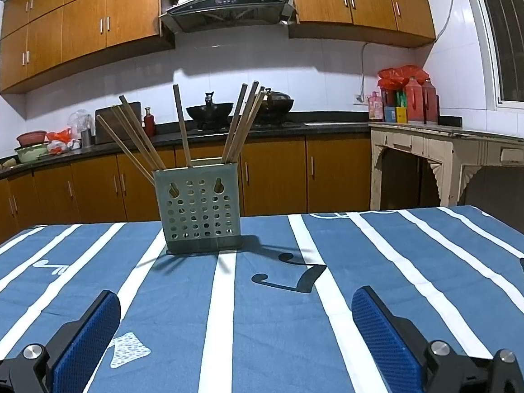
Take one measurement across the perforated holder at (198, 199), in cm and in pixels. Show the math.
Real size ≈ 13.0 cm
Edge pixels: (159, 209), (238, 202)
Size in pixels = √((238 − 159)² + (209 − 202)²) = 79 px
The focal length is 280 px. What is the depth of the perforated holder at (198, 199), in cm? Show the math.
Depth = focal length × real size / size in pixels = 280 × 13.0 / 79 = 46.1 cm
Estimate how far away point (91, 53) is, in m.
1.62
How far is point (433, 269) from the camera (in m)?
0.34
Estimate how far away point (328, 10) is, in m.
1.46
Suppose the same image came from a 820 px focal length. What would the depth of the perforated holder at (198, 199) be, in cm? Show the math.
Depth = focal length × real size / size in pixels = 820 × 13.0 / 79 = 134.9 cm
